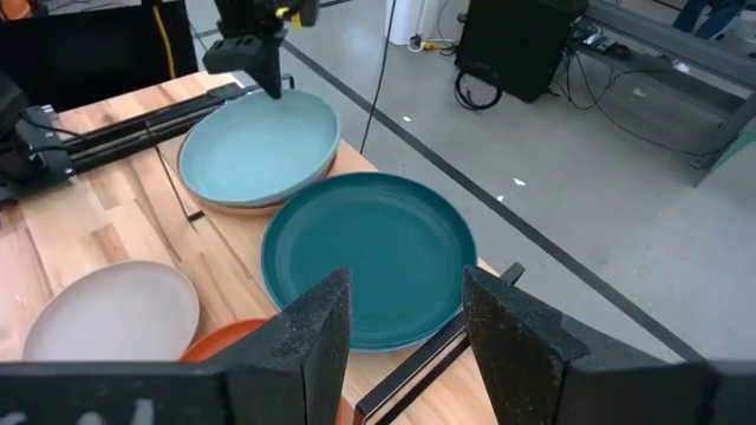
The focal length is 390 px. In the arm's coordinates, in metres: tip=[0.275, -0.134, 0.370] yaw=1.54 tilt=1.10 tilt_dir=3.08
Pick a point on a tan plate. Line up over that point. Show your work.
Tan plate: pixel (246, 211)
Spot straight below the gripper: below the picture
Gap right in the picture ≈ -0.137 m
Gap up in the picture ≈ 0.215 m
Picture right, in the arm's axes = (cos(yaw), sin(yaw)) = (cos(1.54), sin(1.54)) = (0.031, 1.000)
Picture up, in the arm's axes = (-sin(yaw), cos(yaw)) = (-1.000, 0.031)
Move = gap right × picture right + gap up × picture up = -0.137 × (0.031, 1.000) + 0.215 × (-1.000, 0.031) = (-0.219, -0.130) m
New position = tip + move = (0.275, -0.134) + (-0.219, -0.130) = (0.056, -0.264) m
Distance to move = √((-0.219)² + (-0.130)²) = 0.255 m
Lined up before the move (within 0.02 m)? 0.255 ≥ 0.02, so no
